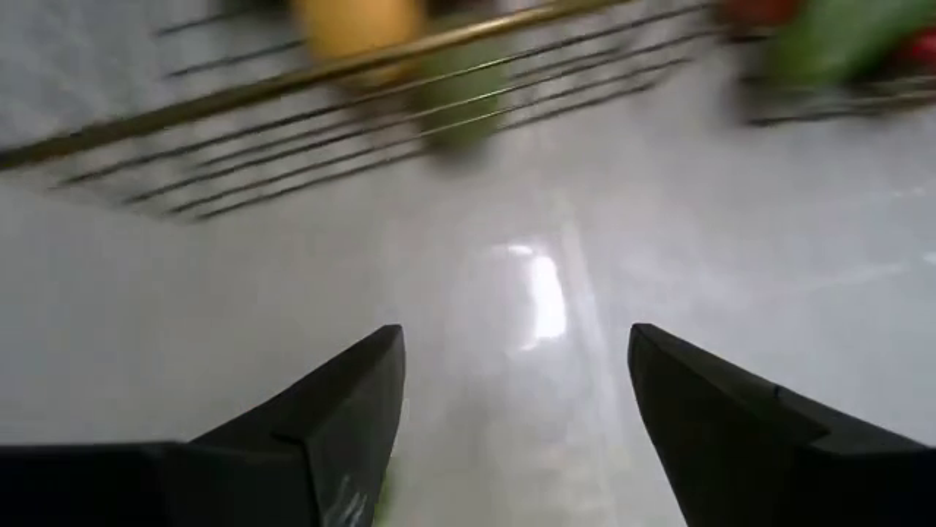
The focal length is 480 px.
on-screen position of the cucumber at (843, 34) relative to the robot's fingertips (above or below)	above
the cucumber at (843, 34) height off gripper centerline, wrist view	up 8.0 centimetres
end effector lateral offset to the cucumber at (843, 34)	right 16.7 centimetres
